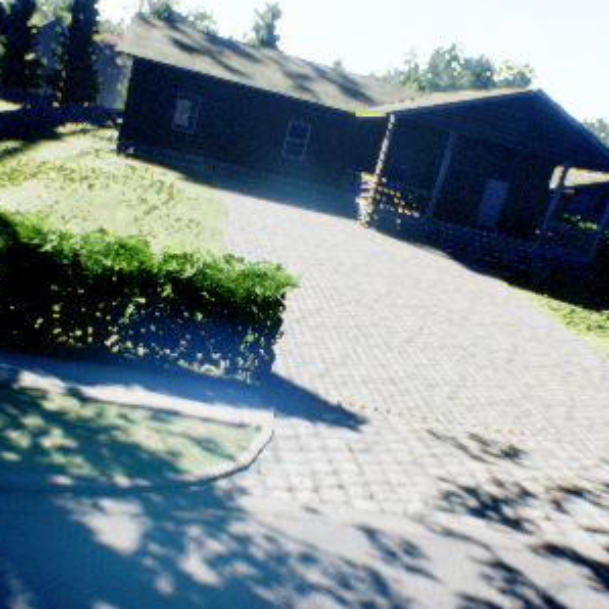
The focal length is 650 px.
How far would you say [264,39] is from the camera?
193 feet

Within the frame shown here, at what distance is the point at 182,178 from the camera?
83.2 ft

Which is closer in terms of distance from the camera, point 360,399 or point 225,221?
point 360,399

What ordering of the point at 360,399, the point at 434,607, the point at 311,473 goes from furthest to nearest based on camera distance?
the point at 360,399
the point at 311,473
the point at 434,607

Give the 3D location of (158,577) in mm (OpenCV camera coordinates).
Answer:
(-1279, 2354, 5640)

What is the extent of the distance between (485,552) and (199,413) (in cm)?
389

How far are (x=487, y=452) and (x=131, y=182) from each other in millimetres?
14928

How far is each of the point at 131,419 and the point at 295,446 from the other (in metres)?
2.16

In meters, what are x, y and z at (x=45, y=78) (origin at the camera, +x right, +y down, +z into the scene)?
(-22.48, -19.65, 55.18)

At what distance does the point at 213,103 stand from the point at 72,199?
12.2 meters

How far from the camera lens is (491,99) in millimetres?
24799

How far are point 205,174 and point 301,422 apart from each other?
23164mm

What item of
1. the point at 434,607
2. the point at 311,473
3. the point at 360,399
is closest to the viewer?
the point at 434,607

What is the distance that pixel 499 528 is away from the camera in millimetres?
8096

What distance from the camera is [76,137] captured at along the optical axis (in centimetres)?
3394

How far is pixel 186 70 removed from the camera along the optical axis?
1037 inches

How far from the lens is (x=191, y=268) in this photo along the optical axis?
9.74 meters

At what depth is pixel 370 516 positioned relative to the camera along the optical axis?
757 centimetres

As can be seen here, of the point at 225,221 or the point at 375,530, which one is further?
the point at 225,221

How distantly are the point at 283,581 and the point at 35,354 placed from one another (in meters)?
5.19

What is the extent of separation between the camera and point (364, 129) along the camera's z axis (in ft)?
97.5

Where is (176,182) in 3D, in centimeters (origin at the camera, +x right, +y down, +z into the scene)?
(-476, -453, 2383)

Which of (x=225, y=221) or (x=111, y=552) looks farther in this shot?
(x=225, y=221)
